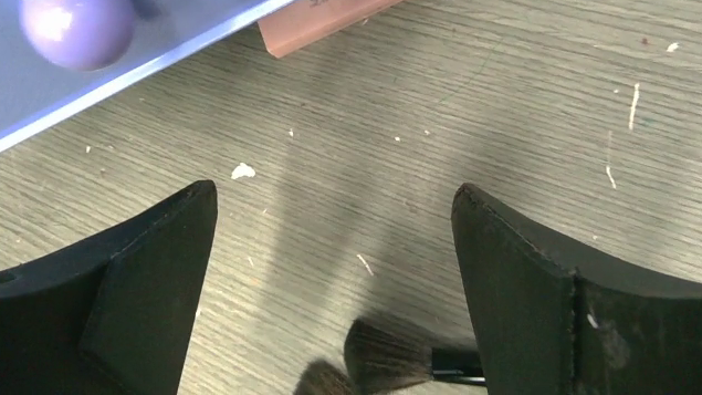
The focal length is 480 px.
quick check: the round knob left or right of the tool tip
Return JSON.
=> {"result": "left"}
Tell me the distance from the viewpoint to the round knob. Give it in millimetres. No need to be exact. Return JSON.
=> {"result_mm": 82}
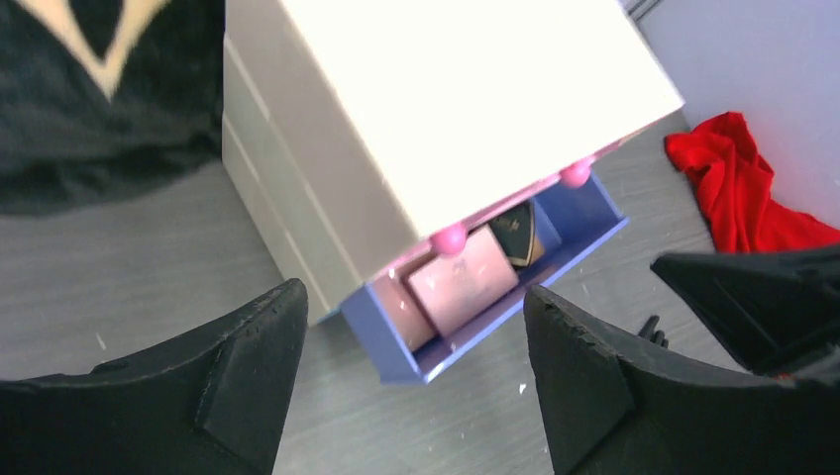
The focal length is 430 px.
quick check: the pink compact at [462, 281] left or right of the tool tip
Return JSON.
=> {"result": "right"}
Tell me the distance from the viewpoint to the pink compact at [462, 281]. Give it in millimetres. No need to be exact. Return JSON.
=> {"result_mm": 303}
